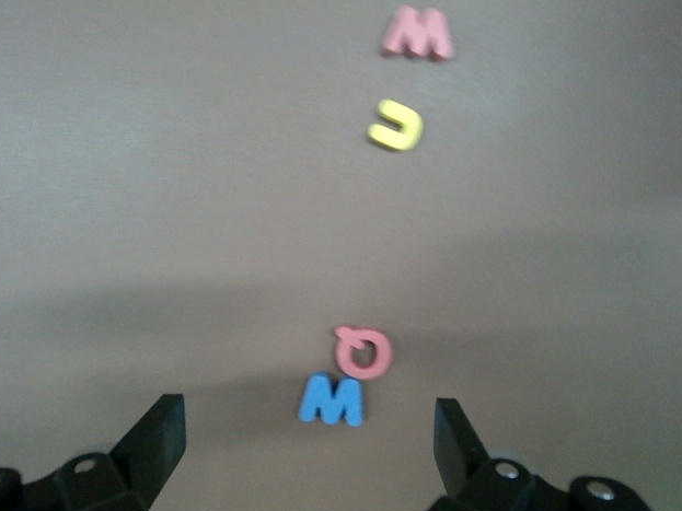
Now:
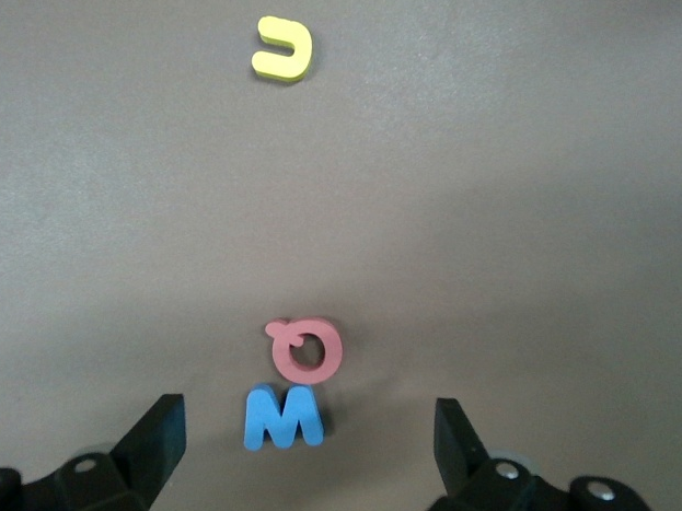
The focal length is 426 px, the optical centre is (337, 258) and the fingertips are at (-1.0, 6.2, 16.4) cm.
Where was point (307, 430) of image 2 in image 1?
[349, 413]
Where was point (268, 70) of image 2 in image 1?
[378, 138]
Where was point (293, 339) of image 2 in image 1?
[355, 343]
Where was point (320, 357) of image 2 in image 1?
[372, 359]
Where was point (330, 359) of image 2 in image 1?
[380, 363]
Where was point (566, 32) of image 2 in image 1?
[603, 149]
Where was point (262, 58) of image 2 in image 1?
[376, 128]
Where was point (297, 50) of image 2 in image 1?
[405, 129]
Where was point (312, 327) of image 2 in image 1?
[371, 336]
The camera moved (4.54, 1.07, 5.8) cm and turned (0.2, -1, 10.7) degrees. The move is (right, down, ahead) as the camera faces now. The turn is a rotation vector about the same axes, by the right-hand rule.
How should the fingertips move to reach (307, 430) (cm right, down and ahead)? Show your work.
Same point in image 1: (349, 413)
Lens distortion: small
Without the rotation = (349, 413) rotated by (-0.2, 1, -10.7) degrees = (385, 409)
Shift in x = 385 - 307 = 78 px
Pixels from centre = 385 - 337 = 48 px
Depth = (focal length * move right - pixels from centre * move ahead) / shift = (426 * 4.54 - 48 * 5.8) / 78 = (1934.04 - 278.4) / 78 = 1655.64 / 78 = 21.2 cm
Right of the camera = (x - centre x) * depth / focal length = (307 - 337) * 21.2 / 426 = -1.5 cm
Down from the camera = (y - centre y) * depth / focal length = (430 - 258) * 21.2 / 426 = 8.6 cm
From the fingertips = (right, down, depth) - fingertips = (-1.5, 8.6, 21.2) - (-1.0, 6.2, 16.4) = (-0.5, 2.4, 4.8) cm
Would closing now pinch that exact spot? no
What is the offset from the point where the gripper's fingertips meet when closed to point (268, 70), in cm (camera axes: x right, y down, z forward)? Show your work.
Same point in image 1: (378, 138)
Lens distortion: small
Without the rotation = (378, 138) rotated by (-0.2, 1, -10.7) degrees = (363, 133)
Shift in x = 363 - 268 = 95 px
Pixels from centre = 363 - 337 = 26 px
Depth = (focal length * move right - pixels from centre * move ahead) / shift = (426 * 4.54 - 26 * 5.8) / 95 = (1934.04 - 150.8) / 95 = 1783.24 / 95 = 18.8 cm
Right of the camera = (x - centre x) * depth / focal length = (268 - 337) * 18.8 / 426 = -3.0 cm
Down from the camera = (y - centre y) * depth / focal length = (70 - 258) * 18.8 / 426 = -8.3 cm
From the fingertips = (right, down, depth) - fingertips = (-3.0, -8.3, 18.8) - (-1.0, 6.2, 16.4) = (-2.0, -14.5, 2.4) cm
Would closing now pinch that exact spot? no
